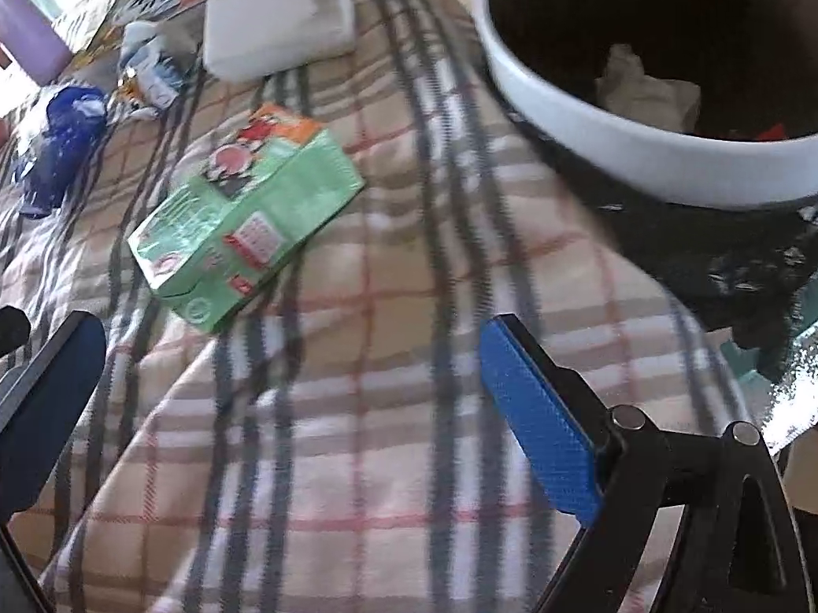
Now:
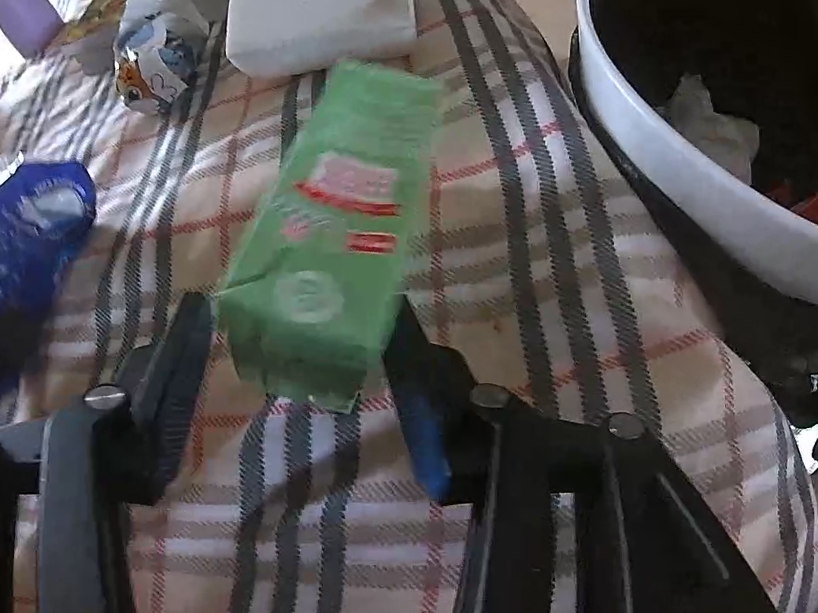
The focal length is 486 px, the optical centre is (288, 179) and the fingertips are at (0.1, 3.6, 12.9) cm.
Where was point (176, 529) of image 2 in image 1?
[167, 423]
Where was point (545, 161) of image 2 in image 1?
[445, 119]
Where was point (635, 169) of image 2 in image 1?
[519, 115]
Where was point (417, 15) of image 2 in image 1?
[358, 19]
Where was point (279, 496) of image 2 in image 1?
[243, 388]
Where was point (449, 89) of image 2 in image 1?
[380, 74]
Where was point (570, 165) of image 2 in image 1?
[463, 118]
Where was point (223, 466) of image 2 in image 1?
[201, 370]
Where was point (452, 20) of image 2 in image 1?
[386, 20]
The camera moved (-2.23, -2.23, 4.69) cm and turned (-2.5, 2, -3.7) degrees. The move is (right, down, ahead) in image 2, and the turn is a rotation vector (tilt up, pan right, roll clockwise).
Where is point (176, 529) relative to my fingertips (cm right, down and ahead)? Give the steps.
Match in image 1: (167, 423)
Lens distortion: too large to triangulate
Depth ≈ 11.0 cm
Right of the camera ≈ -3.2 cm
Down from the camera ≈ 10.1 cm
From the fingertips = (right, down, depth) - fingertips = (-3.2, 10.1, 11.0) - (0.1, 3.6, 12.9) = (-3.3, 6.5, -1.9) cm
If I closed now, would that point be between the fingertips? no
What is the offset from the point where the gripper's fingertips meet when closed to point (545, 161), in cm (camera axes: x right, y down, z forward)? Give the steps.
Match in image 1: (445, 119)
Lens distortion: too large to triangulate
Depth ≈ 13.5 cm
Right of the camera ≈ 7.9 cm
Down from the camera ≈ -0.5 cm
From the fingertips = (right, down, depth) - fingertips = (7.9, -0.5, 13.5) - (0.1, 3.6, 12.9) = (7.8, -4.1, 0.6) cm
If I closed now, would that point be between the fingertips? no
